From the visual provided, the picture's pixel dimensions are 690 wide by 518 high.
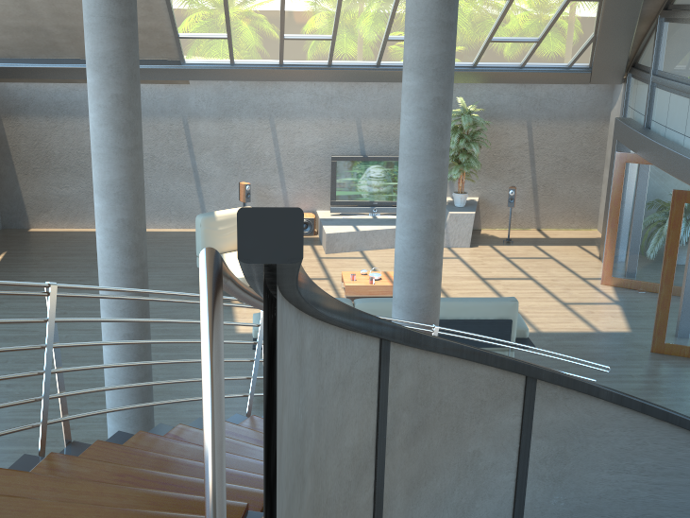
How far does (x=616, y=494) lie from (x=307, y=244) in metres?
8.67

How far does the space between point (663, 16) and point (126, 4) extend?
8425mm

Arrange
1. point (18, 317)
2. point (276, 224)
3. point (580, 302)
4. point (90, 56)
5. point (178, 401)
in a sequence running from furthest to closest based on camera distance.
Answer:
point (580, 302)
point (18, 317)
point (90, 56)
point (178, 401)
point (276, 224)

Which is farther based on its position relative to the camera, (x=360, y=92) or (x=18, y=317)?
(x=360, y=92)

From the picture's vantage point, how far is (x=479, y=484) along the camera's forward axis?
510cm

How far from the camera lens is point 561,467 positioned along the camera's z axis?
575 cm

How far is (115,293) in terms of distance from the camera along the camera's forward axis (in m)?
6.35

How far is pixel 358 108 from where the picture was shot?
574 inches

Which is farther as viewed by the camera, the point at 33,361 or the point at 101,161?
the point at 33,361

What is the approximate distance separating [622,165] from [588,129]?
3.22 metres

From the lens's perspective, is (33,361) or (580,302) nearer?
(33,361)

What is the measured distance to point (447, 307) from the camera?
8.94 meters

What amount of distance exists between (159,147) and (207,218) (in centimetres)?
326

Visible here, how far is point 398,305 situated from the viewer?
6660mm

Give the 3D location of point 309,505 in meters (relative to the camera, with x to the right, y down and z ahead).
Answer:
(-0.12, 0.82, 2.79)

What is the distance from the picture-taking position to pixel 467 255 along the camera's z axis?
13.8 m

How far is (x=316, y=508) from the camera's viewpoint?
2.94 m

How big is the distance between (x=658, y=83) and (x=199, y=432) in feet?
31.2

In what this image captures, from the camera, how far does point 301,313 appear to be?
2398mm

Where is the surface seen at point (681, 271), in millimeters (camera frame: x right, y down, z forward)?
(3863, 144, 9804)

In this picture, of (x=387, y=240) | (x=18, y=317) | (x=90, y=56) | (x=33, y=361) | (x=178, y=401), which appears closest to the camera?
(x=178, y=401)

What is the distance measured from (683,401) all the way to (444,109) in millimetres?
4712

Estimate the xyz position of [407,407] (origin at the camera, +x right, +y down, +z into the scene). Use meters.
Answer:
(0.30, 0.72, 4.11)
